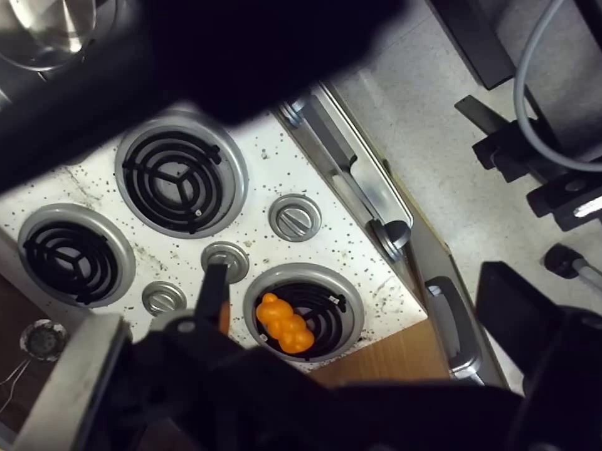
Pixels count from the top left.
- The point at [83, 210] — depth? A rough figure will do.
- 49 centimeters.
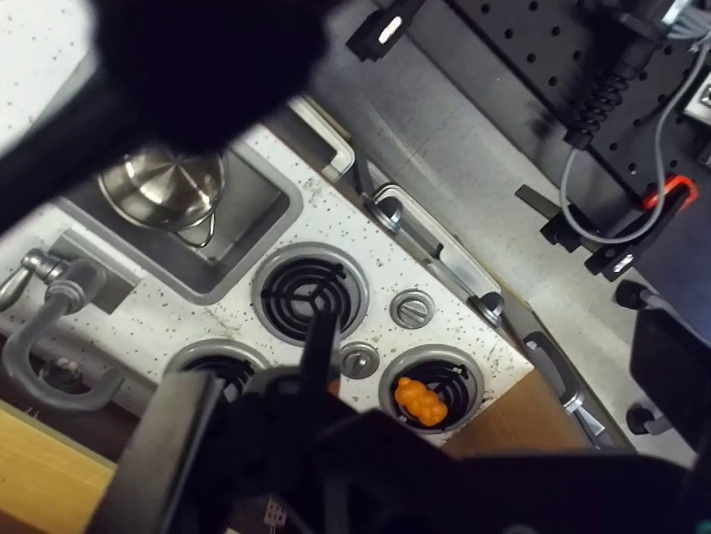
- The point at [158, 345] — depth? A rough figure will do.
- 67 centimeters.
